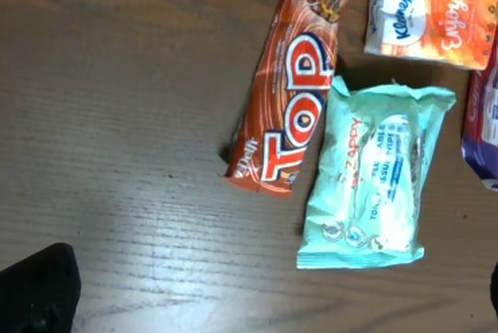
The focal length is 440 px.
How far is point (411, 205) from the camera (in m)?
0.266
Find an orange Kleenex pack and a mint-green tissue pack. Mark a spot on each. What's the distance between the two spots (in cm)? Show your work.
Orange Kleenex pack: at (434, 7), depth ≈ 24.6 cm
Mint-green tissue pack: at (382, 120), depth ≈ 25.5 cm
Offset in the image plane ≈ 6.9 cm
Depth offset = 25.5 - 24.6 = 0.9 cm
Straight-line distance = √(offset in the image plane² + depth offset²) = √(6.9² + 0.9²) = 7.0 cm
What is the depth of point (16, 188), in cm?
25.6
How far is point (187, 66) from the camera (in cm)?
25.7
